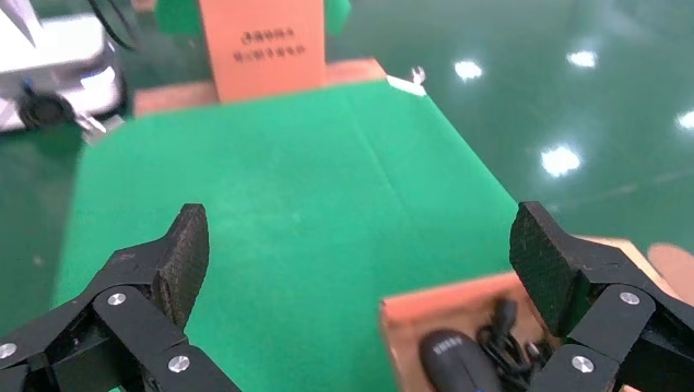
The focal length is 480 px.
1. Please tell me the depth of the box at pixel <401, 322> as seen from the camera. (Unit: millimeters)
501
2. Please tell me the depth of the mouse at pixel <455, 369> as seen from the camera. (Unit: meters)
0.453
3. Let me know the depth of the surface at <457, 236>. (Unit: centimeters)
61.0
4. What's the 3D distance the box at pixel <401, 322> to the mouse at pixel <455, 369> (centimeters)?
7.3
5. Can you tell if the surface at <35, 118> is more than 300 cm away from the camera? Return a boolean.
False
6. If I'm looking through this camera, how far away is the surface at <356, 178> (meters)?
0.696
